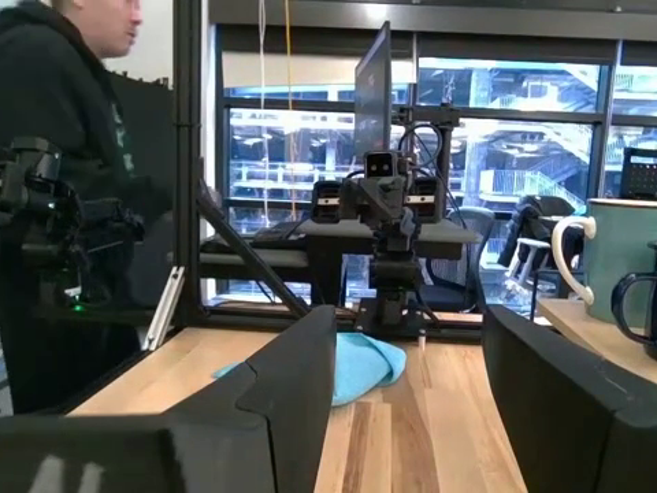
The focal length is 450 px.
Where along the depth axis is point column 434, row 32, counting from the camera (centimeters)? 396.8
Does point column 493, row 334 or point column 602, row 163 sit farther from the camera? point column 602, row 163
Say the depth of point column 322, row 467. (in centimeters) 43.2
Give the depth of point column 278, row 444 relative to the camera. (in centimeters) 6.3
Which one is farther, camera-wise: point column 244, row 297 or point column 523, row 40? point column 523, row 40
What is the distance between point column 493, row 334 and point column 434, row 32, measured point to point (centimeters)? 445.2
